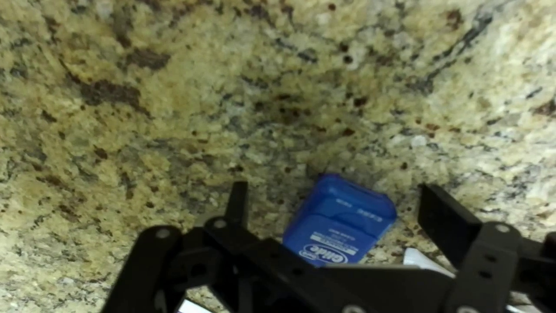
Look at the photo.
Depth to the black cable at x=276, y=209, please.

I can't spot any black cable.

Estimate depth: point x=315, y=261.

approx. 16.3 centimetres

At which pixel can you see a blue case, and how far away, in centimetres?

x=343, y=219, 14.7 centimetres

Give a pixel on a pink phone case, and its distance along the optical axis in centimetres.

I can't tell, because I don't see any pink phone case.

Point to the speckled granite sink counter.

x=173, y=108

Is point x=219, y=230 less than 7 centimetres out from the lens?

no

